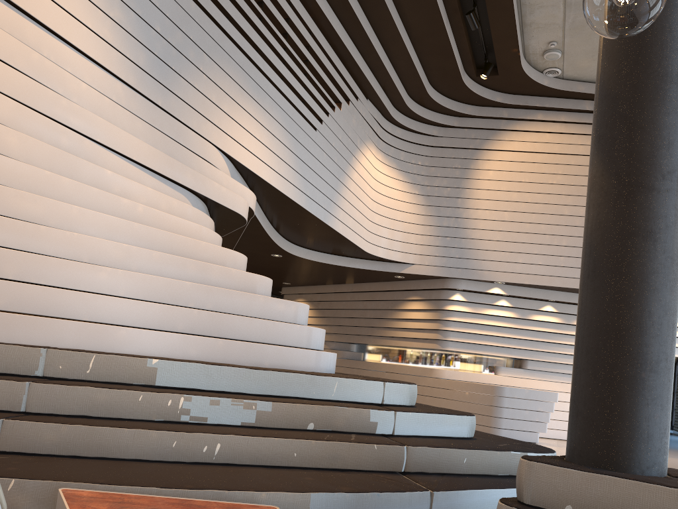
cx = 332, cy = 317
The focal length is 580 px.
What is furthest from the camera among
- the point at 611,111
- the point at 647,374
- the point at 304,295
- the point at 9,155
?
the point at 304,295

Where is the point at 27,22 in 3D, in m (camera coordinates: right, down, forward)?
(-1.85, -1.79, 3.54)

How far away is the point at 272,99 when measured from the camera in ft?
21.1

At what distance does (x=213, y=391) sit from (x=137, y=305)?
727 mm

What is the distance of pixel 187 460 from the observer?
10.3ft

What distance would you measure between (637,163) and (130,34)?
370cm

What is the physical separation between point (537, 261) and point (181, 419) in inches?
324

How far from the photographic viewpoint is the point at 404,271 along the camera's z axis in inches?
410

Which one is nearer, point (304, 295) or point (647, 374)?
point (647, 374)

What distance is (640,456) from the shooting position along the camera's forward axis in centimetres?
222

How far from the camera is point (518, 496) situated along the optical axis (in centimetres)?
233

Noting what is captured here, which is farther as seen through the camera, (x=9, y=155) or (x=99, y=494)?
(x=9, y=155)

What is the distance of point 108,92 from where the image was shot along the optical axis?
4.19m

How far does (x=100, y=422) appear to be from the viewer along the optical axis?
3095 mm

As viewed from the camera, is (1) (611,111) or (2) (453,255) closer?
(1) (611,111)

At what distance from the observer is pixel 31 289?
3.36m

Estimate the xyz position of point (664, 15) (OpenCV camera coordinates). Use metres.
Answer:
(1.34, -1.22, 2.35)

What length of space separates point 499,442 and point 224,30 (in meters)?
4.41

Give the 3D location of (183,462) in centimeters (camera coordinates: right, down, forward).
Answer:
(-81, 79, 318)

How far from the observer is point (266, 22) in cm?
622

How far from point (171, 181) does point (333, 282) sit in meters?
8.03

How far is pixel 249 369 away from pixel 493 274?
7.35 metres

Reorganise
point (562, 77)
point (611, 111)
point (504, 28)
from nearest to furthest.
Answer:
1. point (611, 111)
2. point (504, 28)
3. point (562, 77)
